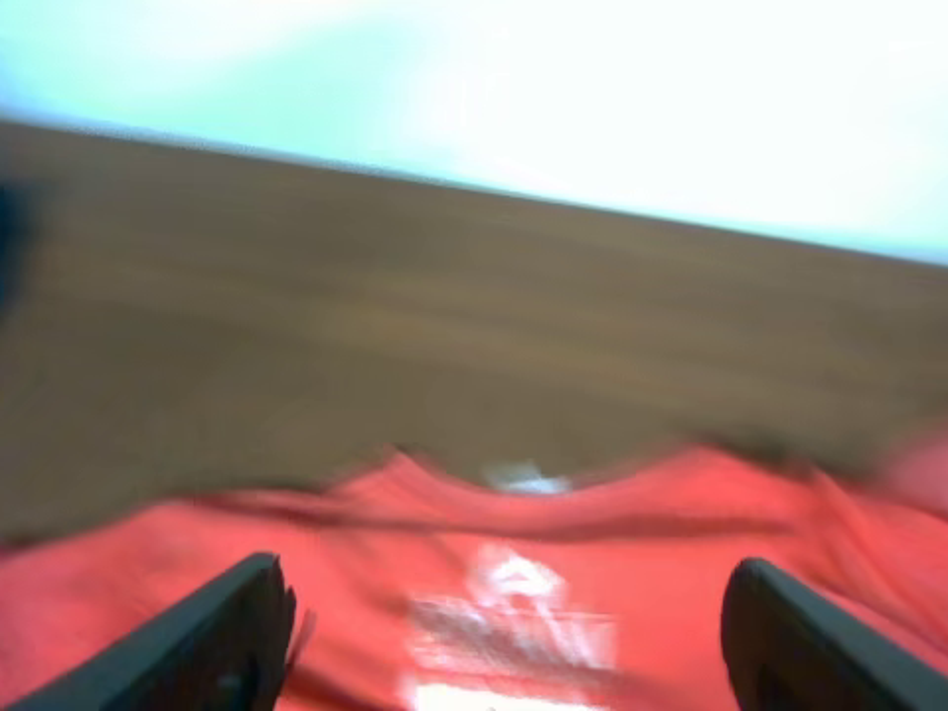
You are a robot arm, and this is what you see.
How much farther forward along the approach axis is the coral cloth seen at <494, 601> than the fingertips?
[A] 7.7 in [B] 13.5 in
A
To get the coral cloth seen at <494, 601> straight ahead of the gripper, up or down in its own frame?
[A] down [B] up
A
